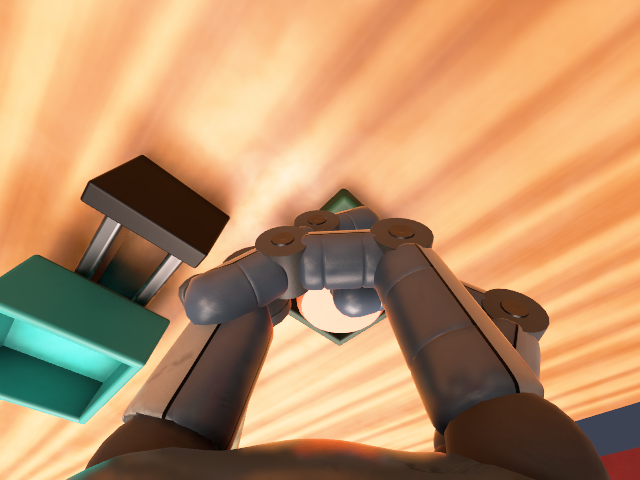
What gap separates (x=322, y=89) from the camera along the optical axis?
15.6 cm

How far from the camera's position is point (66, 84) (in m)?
0.16

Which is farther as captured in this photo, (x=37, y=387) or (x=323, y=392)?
(x=323, y=392)

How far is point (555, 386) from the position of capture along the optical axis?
32.9cm

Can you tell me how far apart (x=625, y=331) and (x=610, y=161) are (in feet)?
0.68

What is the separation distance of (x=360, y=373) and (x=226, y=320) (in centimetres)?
30.0

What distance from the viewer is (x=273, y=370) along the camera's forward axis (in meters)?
0.32

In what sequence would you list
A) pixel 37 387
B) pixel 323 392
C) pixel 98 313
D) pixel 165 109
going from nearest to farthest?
pixel 165 109 < pixel 98 313 < pixel 37 387 < pixel 323 392

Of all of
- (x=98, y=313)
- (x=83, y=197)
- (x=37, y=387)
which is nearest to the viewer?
(x=83, y=197)

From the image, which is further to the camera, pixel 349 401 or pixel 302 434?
pixel 302 434

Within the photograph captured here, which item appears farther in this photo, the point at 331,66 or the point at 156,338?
the point at 156,338

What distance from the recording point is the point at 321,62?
149 millimetres

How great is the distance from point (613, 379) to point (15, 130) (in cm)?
61.3

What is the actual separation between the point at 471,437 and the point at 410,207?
6.87 inches

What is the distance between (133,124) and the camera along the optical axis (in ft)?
0.55

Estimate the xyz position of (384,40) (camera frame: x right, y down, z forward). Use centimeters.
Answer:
(3.5, -10.7, 14.3)

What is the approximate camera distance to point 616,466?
2.65m

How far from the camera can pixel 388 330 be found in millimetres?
275

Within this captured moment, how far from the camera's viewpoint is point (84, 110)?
16.4 centimetres

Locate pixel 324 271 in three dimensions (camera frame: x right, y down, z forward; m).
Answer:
(0.001, 0.009, 0.073)

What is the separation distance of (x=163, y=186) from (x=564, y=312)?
36.2cm

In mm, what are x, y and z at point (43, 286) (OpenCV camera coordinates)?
(-179, 30, 173)

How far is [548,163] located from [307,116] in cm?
16.3
